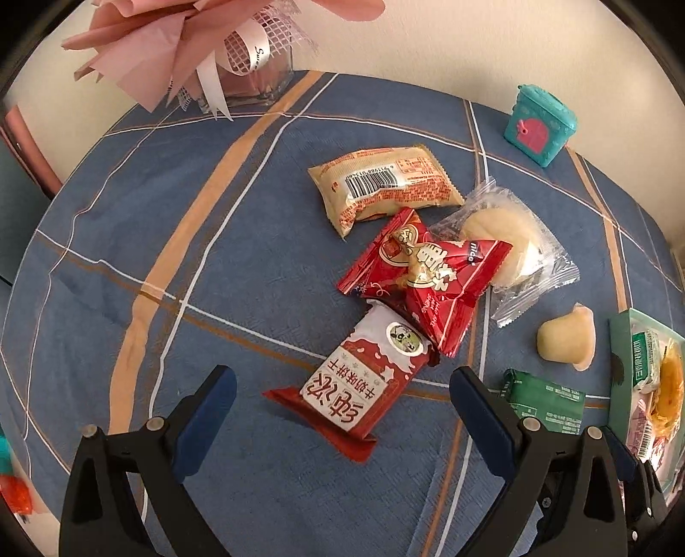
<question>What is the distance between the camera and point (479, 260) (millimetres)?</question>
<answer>124 millimetres.</answer>
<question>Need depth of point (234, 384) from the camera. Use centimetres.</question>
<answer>10.0 centimetres.</answer>
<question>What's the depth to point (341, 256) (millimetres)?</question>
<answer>168 millimetres.</answer>
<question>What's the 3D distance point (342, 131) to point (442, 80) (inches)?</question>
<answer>8.5 inches.</answer>
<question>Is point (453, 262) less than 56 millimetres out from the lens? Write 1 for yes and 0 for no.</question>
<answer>0</answer>
